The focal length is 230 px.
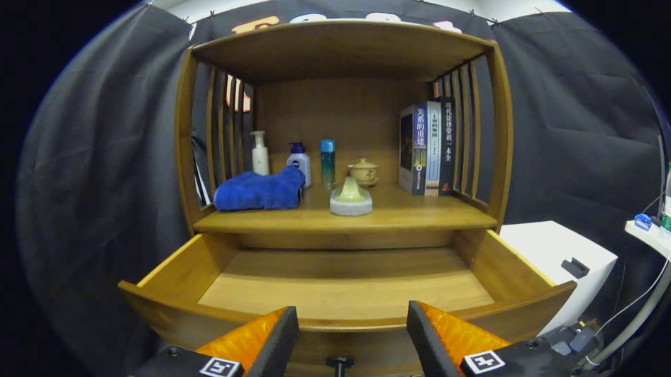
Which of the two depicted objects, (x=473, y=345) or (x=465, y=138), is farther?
(x=465, y=138)

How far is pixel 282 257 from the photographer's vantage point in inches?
18.43

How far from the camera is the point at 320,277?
0.40 meters

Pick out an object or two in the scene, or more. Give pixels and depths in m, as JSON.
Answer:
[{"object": "blue towel", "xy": [259, 192], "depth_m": 0.421}]

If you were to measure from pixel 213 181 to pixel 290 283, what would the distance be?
29.0cm

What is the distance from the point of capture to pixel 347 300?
1.078 ft

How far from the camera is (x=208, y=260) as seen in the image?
36.7 cm

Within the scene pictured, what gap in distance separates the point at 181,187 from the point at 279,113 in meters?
0.43

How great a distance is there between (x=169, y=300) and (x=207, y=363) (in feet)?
0.57

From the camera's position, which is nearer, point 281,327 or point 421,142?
point 281,327

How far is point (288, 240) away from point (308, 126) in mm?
397

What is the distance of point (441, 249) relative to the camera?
0.47 meters

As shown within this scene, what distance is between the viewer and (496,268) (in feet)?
0.97

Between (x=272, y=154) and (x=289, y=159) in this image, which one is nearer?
(x=289, y=159)

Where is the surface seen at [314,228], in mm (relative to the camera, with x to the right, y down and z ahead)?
(-33, 70, 350)

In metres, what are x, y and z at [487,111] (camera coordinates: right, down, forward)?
(0.682, -0.438, 0.850)

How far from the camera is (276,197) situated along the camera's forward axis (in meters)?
0.43

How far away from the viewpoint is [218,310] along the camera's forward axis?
16.2 cm
